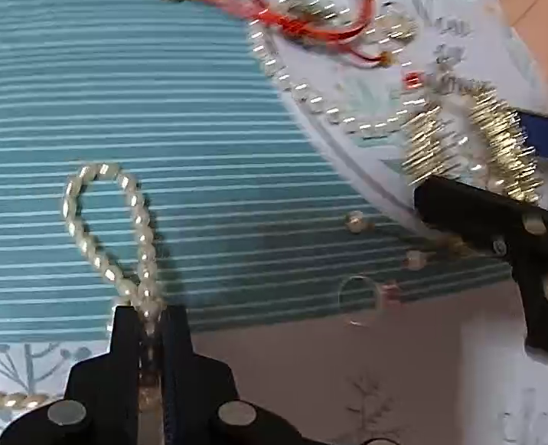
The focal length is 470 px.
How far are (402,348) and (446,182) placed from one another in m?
0.059

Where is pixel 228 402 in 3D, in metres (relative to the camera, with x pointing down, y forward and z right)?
(0.033, 0.082, -0.007)

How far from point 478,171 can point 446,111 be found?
0.030 meters

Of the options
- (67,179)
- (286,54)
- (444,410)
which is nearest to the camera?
(67,179)

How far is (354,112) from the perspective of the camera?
18.5 centimetres

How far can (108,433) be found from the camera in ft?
0.240

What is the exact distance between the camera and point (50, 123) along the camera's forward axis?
141 mm

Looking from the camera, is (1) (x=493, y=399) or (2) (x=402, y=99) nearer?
(1) (x=493, y=399)

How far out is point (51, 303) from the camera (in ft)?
0.414

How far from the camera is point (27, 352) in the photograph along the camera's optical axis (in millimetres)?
119

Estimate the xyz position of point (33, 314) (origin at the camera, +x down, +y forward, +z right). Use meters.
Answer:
(0.028, 0.123, -0.069)

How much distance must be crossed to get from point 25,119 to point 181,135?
0.054m

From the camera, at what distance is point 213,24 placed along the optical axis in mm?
176

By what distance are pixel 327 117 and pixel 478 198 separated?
0.220 feet

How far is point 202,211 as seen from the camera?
151 mm

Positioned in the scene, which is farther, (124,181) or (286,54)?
(286,54)

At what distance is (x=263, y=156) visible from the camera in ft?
0.539

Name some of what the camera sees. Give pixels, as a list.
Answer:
- long pearl necklace (111, 220)
